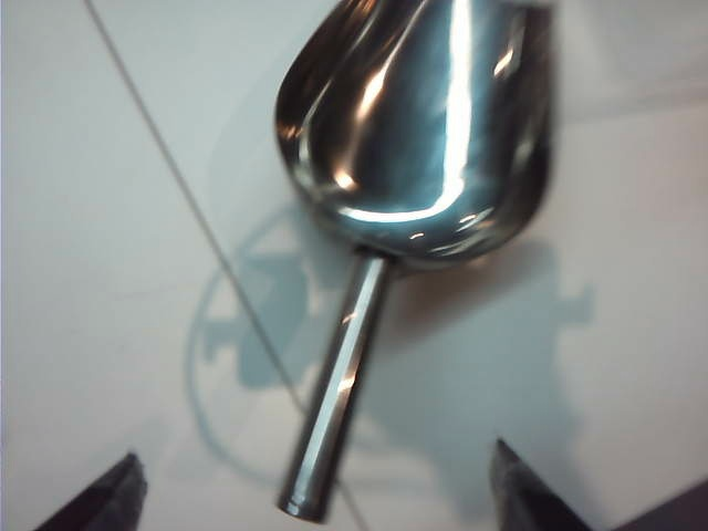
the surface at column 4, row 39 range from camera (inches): 10
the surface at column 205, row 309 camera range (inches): 10
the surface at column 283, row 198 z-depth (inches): 11
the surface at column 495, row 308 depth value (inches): 11
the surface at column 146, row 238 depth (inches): 10
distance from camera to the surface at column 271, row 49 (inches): 11
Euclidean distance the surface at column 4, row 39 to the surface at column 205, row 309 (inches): 7
